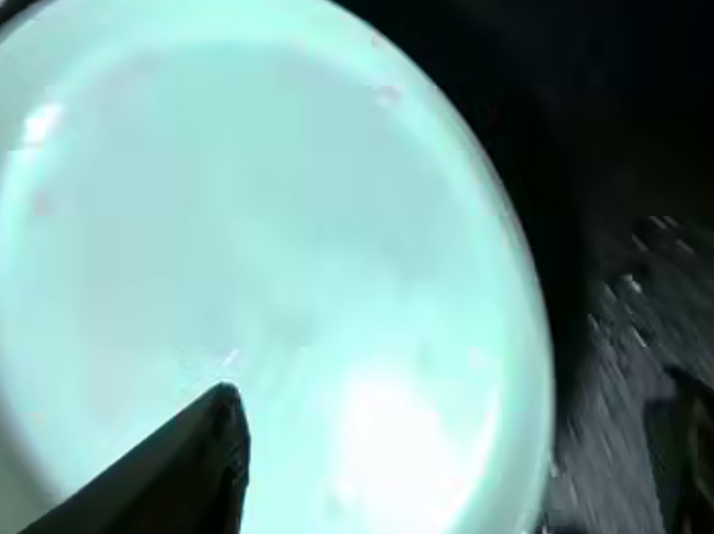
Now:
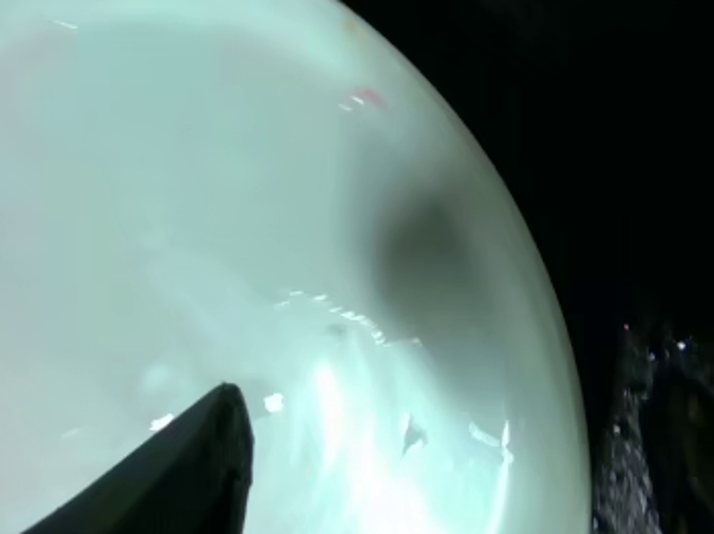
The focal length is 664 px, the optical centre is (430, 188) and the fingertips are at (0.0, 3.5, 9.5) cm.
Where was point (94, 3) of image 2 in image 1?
[186, 31]
